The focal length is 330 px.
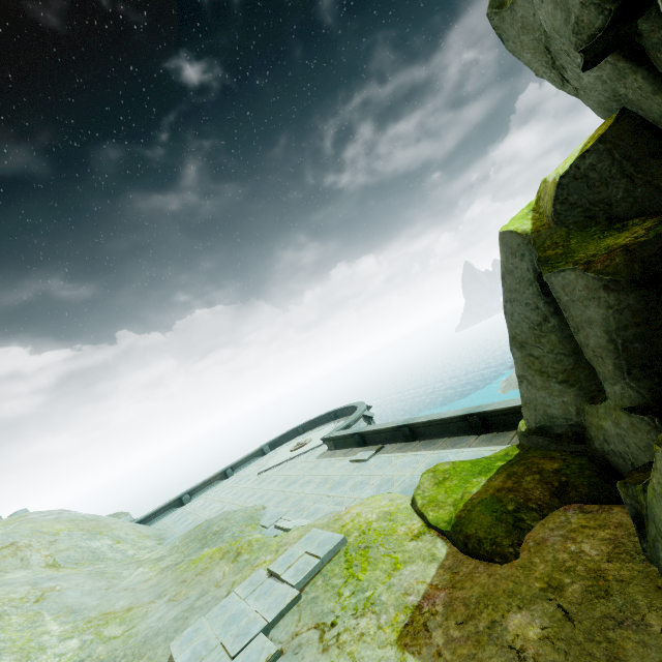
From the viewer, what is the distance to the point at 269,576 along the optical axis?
827cm

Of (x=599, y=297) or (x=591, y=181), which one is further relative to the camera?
(x=591, y=181)

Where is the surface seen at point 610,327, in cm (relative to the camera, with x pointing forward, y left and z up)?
(547, -463, 6)

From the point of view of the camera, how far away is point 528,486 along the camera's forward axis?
6.70 metres

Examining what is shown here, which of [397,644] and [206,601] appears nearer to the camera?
[397,644]

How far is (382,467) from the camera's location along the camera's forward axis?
13.9 m

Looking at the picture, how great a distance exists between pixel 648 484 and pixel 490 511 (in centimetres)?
280

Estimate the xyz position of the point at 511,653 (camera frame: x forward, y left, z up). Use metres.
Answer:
(4.09, -2.23, -3.98)

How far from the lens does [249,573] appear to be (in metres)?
9.13

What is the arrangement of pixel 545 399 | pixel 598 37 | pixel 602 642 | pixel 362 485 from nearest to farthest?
pixel 602 642 < pixel 598 37 < pixel 545 399 < pixel 362 485

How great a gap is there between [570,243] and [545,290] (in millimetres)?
1092

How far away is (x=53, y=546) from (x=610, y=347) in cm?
2321

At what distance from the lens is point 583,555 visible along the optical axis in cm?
488

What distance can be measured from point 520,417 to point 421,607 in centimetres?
774

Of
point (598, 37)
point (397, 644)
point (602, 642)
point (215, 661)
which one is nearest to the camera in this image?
point (602, 642)

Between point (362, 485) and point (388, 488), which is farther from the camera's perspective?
point (362, 485)

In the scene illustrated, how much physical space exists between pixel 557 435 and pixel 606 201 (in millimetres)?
5134

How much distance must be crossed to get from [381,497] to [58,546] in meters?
16.8

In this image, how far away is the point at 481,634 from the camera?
177 inches

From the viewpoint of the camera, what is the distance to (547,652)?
3.91 m

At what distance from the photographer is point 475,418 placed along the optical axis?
40.1ft

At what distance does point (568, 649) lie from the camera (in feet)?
12.6

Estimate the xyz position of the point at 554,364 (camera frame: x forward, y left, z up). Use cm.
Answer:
(745, -504, -76)
